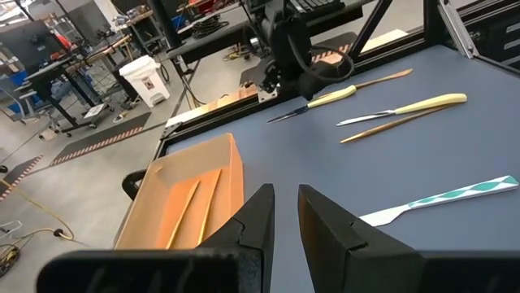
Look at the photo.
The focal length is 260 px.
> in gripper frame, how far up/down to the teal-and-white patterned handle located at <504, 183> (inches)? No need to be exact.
Move 3 in down.
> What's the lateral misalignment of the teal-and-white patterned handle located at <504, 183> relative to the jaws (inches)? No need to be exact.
Best guess: 11 in to the right.
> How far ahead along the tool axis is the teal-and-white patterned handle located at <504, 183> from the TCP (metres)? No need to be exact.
Approximately 0.18 m.
